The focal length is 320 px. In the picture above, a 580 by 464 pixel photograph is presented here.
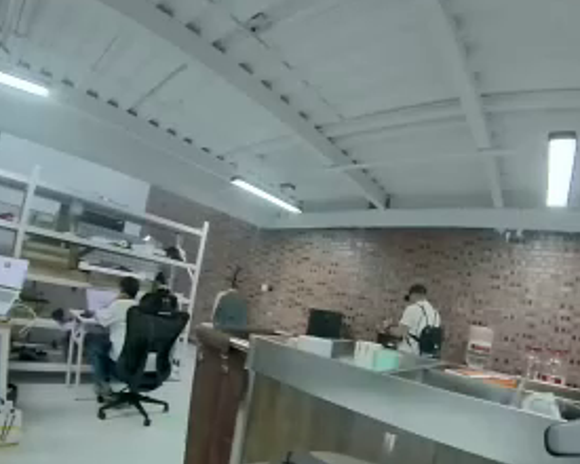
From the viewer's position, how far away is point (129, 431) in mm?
1921

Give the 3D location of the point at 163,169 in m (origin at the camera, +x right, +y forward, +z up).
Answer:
(-1.594, 3.971, 0.828)

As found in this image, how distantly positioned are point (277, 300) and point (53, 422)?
3.565 meters

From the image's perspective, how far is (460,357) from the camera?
123.85 inches

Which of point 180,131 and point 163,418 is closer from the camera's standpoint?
point 163,418

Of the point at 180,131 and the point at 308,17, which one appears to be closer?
the point at 308,17

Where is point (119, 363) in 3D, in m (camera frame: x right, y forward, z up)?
(-1.292, 2.073, -0.947)

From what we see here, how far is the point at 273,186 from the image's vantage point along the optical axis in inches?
189.23

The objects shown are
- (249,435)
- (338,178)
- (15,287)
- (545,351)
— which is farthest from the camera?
(338,178)

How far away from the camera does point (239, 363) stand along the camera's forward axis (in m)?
0.718

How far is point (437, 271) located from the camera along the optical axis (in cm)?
363.9

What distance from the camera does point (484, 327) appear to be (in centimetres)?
309.8

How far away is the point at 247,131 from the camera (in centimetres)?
339.9

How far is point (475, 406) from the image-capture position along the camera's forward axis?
0.357m

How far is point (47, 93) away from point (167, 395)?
115.64 inches

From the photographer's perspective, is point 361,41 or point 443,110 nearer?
point 361,41

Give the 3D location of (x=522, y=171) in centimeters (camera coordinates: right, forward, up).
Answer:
(235.0, 292.4, 70.1)

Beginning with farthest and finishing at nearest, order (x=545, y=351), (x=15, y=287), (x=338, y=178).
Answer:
(x=338, y=178)
(x=545, y=351)
(x=15, y=287)

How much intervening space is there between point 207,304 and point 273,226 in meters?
2.001

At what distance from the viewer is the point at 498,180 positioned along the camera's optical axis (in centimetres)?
287.2

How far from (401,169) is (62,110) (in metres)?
3.740

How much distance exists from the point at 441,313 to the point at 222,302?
3.450 metres

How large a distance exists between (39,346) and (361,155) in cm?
395.9
